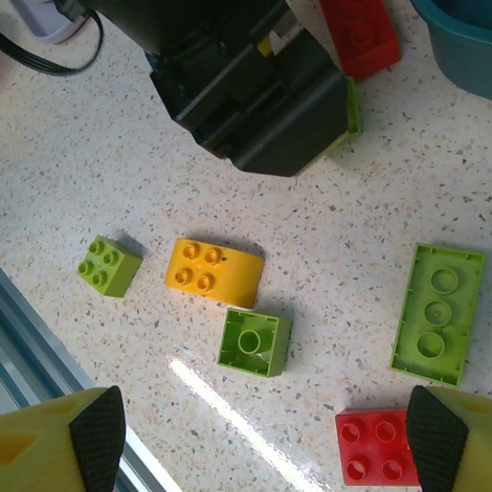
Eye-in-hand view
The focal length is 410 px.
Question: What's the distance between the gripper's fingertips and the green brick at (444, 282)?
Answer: 14.0 cm.

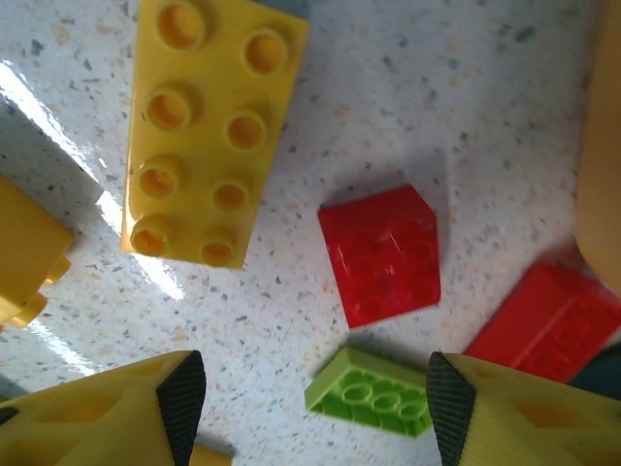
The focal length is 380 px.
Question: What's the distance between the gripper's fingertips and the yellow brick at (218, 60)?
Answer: 7.3 cm.

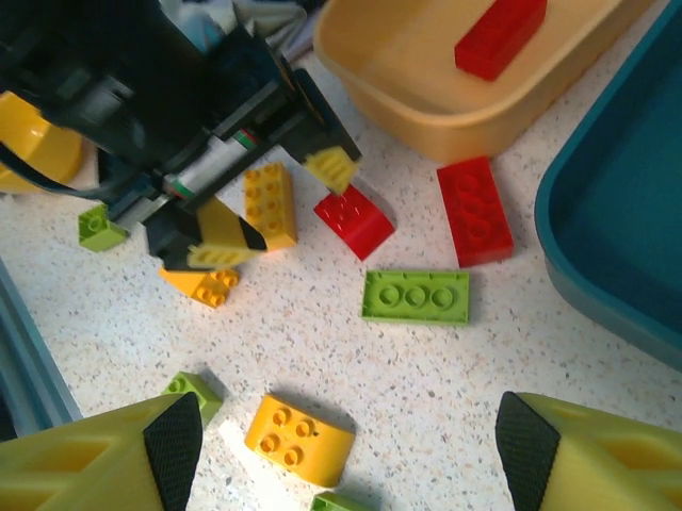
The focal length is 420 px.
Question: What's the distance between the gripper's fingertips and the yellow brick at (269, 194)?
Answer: 23.4 cm.

